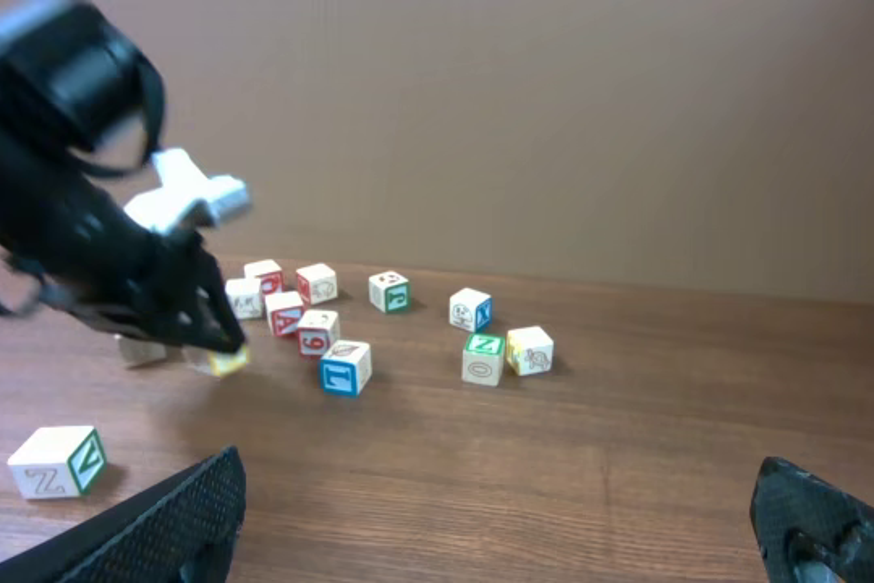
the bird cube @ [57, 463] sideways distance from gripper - left 0.252 m
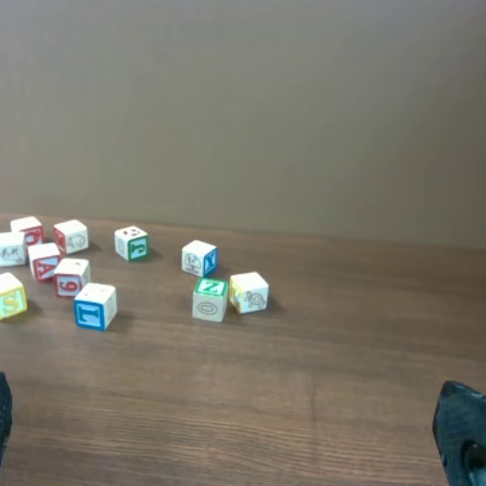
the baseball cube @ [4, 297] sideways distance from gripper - left 0.210 m
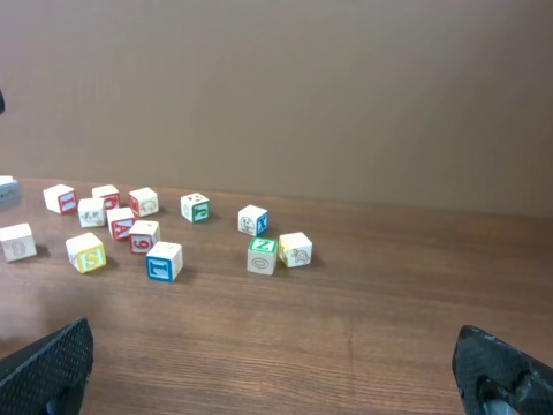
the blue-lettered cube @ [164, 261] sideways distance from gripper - left 0.121 m
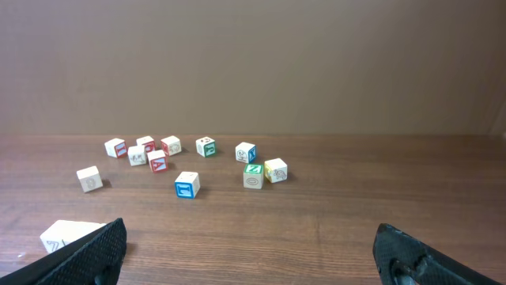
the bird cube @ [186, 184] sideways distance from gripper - left 0.103 m
